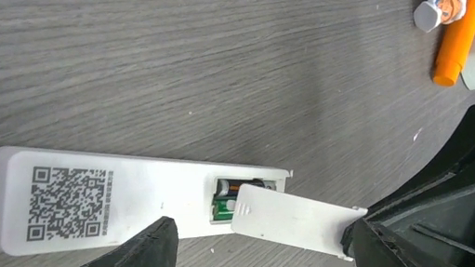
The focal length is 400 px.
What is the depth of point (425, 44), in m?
0.437
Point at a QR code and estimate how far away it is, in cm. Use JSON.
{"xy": [70, 191], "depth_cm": 14.1}
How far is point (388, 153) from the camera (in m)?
0.400
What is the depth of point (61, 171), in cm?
13.8
